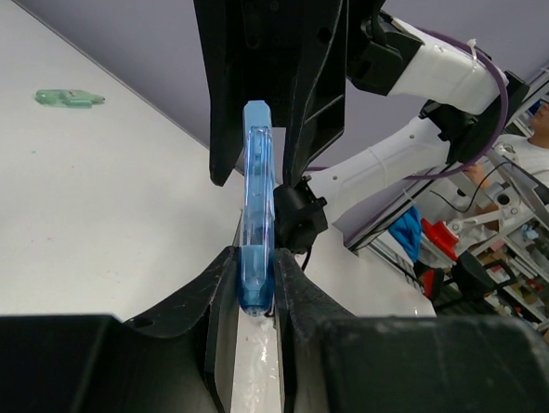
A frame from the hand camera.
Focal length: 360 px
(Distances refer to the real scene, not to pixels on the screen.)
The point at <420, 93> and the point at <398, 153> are 11.4 cm apart.
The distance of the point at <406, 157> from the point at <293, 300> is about 44.9 cm.
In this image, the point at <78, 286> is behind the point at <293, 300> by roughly 26.0 cm.
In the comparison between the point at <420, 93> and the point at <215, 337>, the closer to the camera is the point at <215, 337>.
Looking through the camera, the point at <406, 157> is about 49.3 cm away.
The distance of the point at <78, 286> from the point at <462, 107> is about 47.1 cm.
